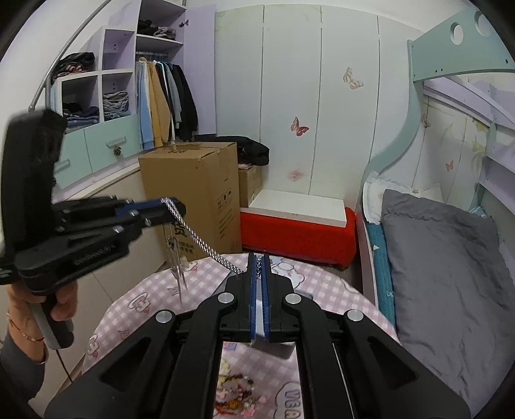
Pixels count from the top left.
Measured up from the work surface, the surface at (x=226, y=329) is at 243mm.
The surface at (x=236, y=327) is 242mm above the work surface.
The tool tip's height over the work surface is 218mm.
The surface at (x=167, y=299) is 0mm above the work surface.
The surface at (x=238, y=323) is 242mm above the work surface.
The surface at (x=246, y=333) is 241mm above the work surface.
